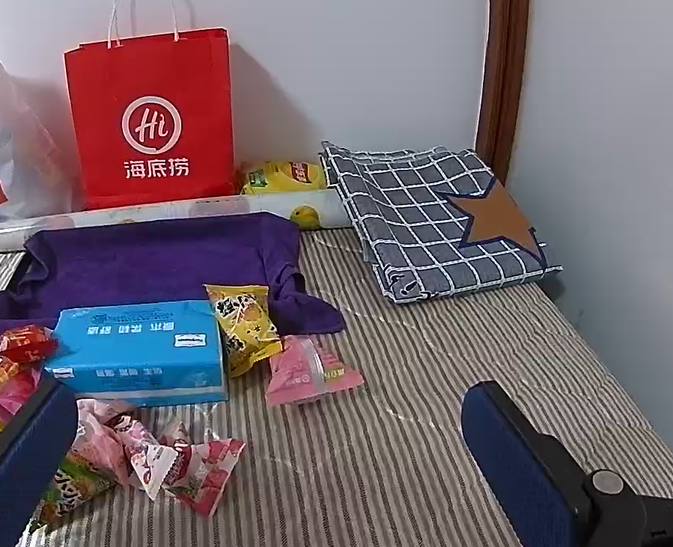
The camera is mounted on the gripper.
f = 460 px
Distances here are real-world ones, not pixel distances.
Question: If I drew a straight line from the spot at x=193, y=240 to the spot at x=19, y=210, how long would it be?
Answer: About 27.2 centimetres apart.

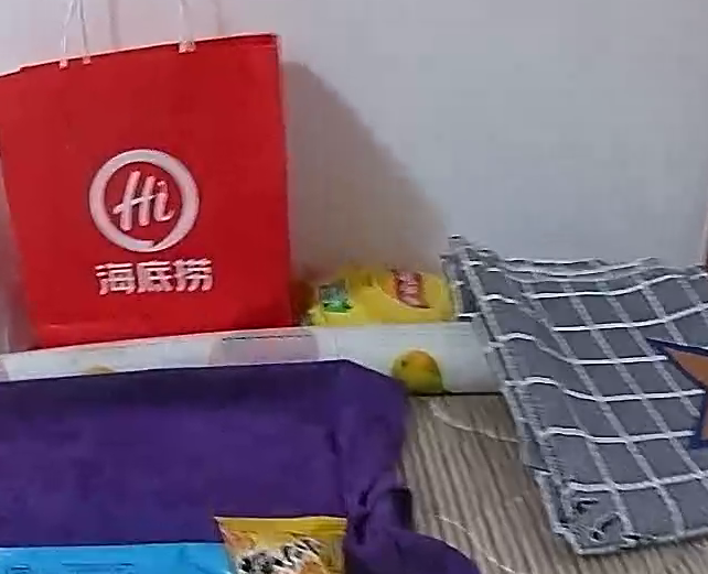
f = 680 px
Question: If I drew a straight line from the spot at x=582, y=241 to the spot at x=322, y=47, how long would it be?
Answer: About 32.1 centimetres apart.

